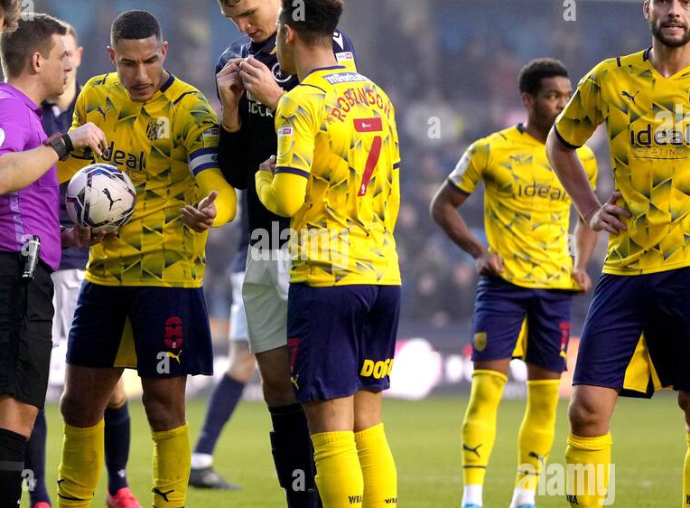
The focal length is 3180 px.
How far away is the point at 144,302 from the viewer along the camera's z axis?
1230 cm

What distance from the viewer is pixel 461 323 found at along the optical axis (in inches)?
1663

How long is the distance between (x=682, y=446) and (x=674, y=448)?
1.23 feet

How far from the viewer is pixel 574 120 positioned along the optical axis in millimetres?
12536

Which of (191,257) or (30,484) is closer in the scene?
(191,257)

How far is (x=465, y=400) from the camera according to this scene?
1466 inches

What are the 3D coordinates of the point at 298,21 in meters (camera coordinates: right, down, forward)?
(-0.16, -0.82, 11.20)

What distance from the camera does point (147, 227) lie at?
1238cm

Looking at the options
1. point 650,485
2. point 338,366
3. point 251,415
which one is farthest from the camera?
point 251,415

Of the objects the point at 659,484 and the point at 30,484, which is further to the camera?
the point at 659,484

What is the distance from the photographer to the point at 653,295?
11907 mm

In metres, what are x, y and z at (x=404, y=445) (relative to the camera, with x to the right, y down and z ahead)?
(0.48, 1.56, 26.01)

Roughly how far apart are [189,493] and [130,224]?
6.90 meters

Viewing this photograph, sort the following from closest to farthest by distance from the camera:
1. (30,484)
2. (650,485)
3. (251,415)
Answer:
(30,484) → (650,485) → (251,415)

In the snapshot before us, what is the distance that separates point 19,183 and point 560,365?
5863 millimetres

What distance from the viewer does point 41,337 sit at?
39.1ft

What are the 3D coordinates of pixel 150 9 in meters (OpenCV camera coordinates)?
(-2.87, -3.60, 46.85)

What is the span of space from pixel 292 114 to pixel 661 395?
29.4m

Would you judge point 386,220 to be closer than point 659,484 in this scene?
Yes

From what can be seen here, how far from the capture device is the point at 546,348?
1675cm

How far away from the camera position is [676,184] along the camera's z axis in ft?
39.0

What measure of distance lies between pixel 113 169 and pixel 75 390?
3.11 feet

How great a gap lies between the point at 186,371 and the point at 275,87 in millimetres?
1457
